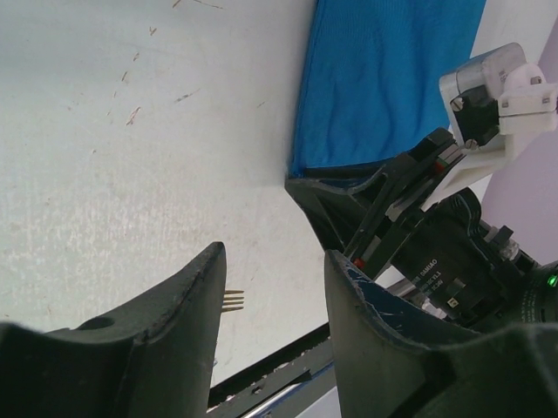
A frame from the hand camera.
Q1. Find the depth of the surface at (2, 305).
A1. 18.6 centimeters

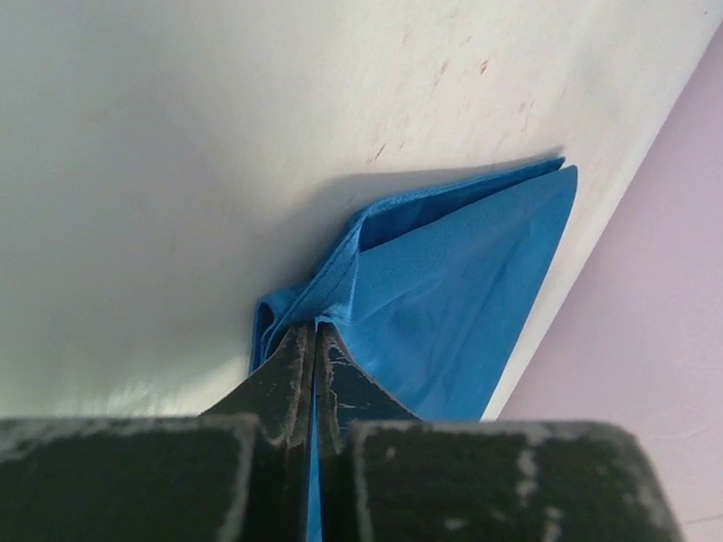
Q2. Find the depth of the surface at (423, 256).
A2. 18.0 centimeters

